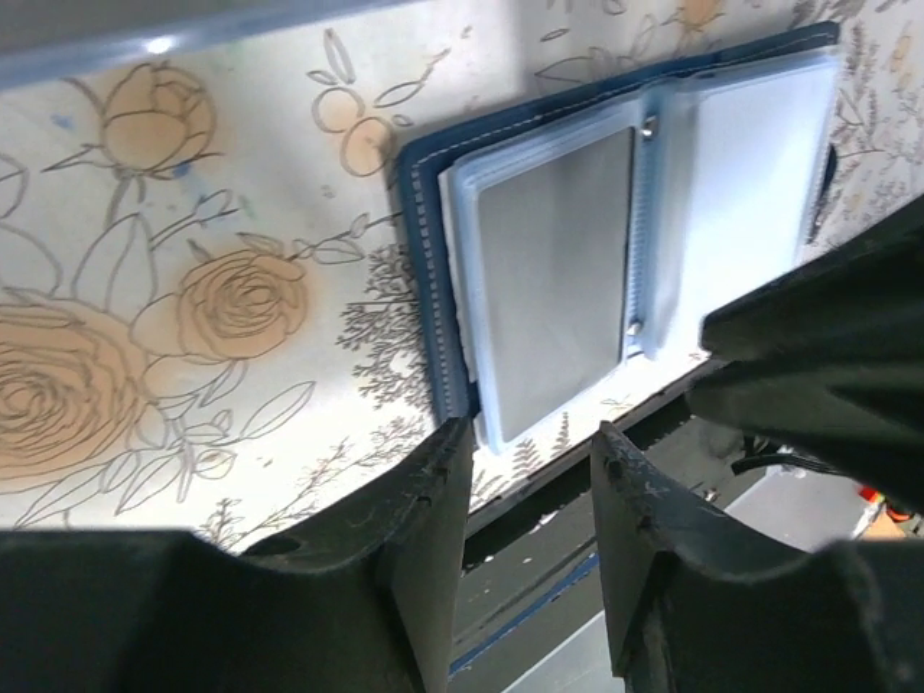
[request] Distance between end-effector fingertips and the wallet? (Unit: cm) A rough figure will do. Answer in a sentence.
[reply] The gap from the gripper tips to the wallet is around 7 centimeters.
